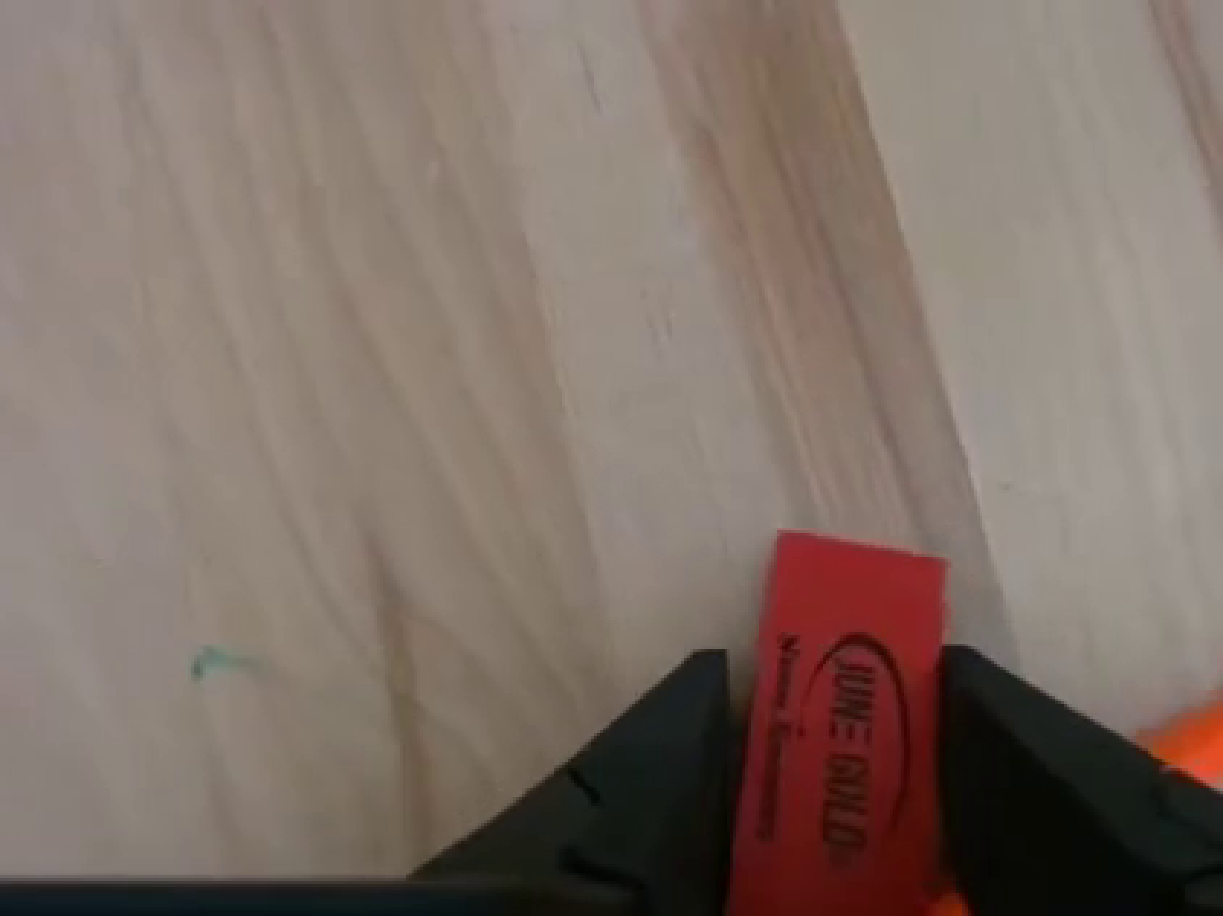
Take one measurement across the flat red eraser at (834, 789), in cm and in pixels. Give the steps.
Real size: about 1.8 cm
Opposite edges: (744, 777), (936, 804)
Apparent size = sqrt((936 - 744)^2 + (804 - 777)^2) = 194 px
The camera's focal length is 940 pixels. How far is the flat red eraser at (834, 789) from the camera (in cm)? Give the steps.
Depth = focal length * real size / apparent size = 940 * 1.8 / 194 = 8.7 cm
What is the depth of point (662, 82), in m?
0.097
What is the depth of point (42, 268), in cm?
9.1
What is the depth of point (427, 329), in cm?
9.2
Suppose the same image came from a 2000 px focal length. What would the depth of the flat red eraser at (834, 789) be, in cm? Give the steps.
Depth = focal length * real size / apparent size = 2000 * 1.8 / 194 = 18.6 cm
